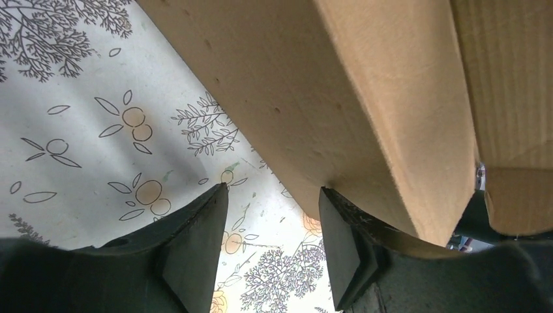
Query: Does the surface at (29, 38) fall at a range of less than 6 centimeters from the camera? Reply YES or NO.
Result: NO
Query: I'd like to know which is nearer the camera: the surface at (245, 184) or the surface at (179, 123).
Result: the surface at (179, 123)
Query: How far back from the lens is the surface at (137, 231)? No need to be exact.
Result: 9 centimeters
